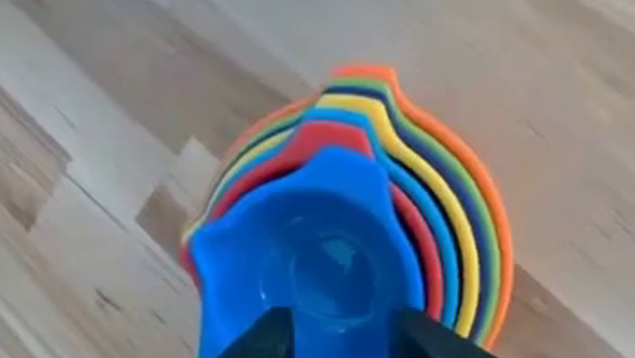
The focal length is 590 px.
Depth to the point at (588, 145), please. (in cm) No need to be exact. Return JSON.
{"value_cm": 18}
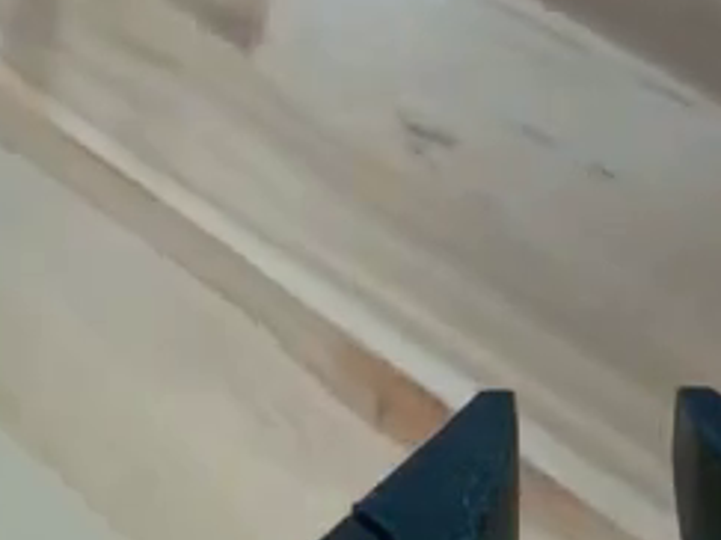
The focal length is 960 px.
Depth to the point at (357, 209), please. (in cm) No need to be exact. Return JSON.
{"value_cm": 23}
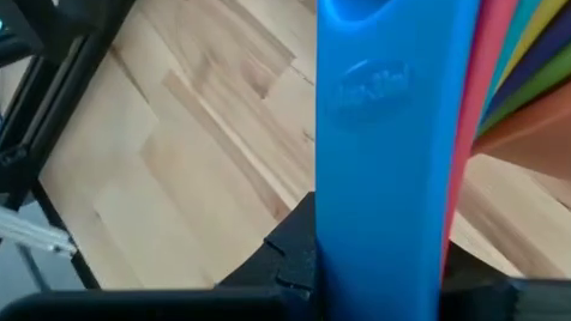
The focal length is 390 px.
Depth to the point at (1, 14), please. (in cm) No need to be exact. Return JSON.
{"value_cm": 13}
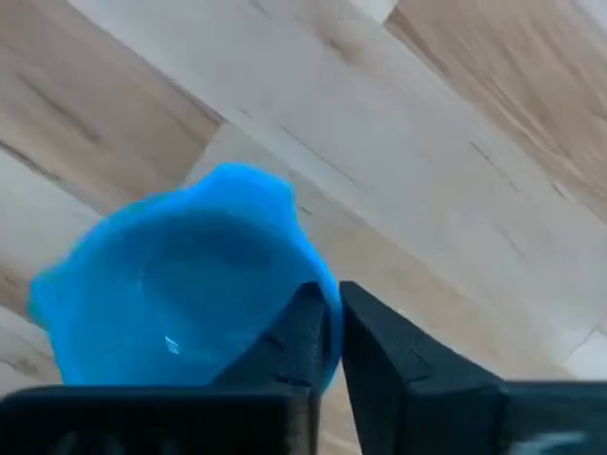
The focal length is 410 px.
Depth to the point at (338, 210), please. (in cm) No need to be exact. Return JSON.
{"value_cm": 12}
